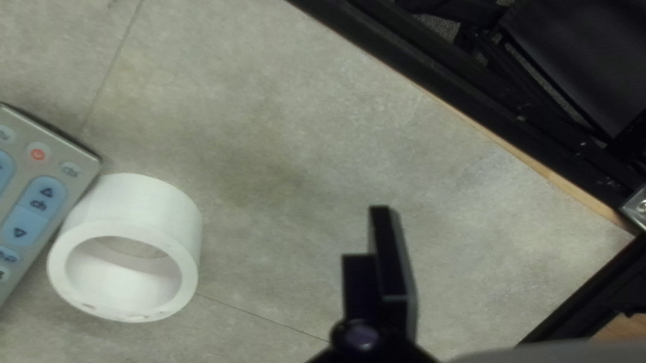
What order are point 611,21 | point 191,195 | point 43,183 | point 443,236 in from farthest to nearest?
point 611,21, point 443,236, point 191,195, point 43,183

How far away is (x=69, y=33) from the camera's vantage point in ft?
0.814

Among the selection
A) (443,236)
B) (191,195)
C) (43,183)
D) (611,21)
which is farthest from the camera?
(611,21)

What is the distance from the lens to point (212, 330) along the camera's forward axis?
34.8 cm

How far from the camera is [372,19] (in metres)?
0.258

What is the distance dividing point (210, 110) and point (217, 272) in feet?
0.325

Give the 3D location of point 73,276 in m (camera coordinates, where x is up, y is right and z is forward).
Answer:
(-0.044, -0.115, 0.269)

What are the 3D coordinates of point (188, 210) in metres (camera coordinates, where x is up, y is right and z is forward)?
(-0.015, -0.065, 0.286)

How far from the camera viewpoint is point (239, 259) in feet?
1.052

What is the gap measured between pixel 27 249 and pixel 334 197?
0.150 m

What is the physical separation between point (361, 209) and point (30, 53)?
0.554 feet

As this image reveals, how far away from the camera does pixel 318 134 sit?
28.3cm

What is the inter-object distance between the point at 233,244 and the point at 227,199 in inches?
1.16

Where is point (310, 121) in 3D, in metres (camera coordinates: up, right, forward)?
(0.029, -0.006, 0.279)

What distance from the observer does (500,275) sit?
0.345 metres

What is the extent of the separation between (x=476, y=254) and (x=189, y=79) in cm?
18.7

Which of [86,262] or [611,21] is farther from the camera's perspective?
[611,21]

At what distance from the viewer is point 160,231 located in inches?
10.22

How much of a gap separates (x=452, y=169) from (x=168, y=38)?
0.152 meters

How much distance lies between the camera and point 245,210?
0.994 feet

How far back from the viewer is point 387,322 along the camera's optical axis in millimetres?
108

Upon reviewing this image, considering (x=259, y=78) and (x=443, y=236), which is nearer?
(x=259, y=78)
